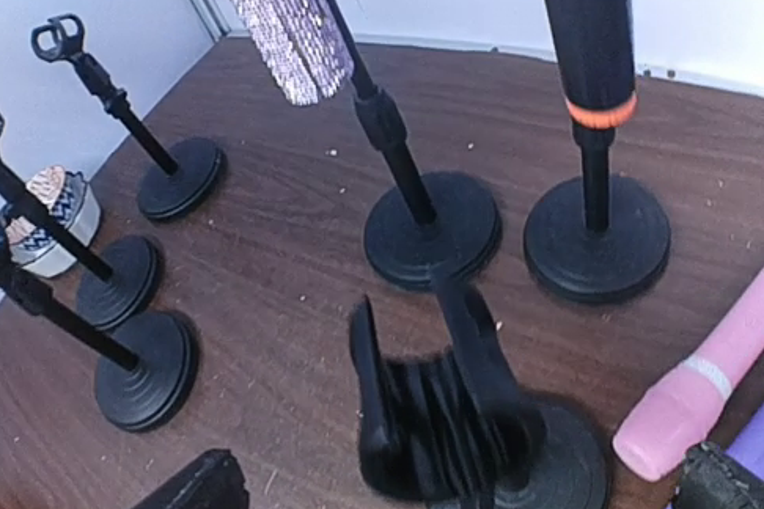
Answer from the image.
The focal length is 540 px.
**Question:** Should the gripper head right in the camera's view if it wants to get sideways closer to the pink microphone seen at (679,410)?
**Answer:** Yes

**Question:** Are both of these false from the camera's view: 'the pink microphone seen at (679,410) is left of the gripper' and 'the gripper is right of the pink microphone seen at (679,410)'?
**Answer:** Yes

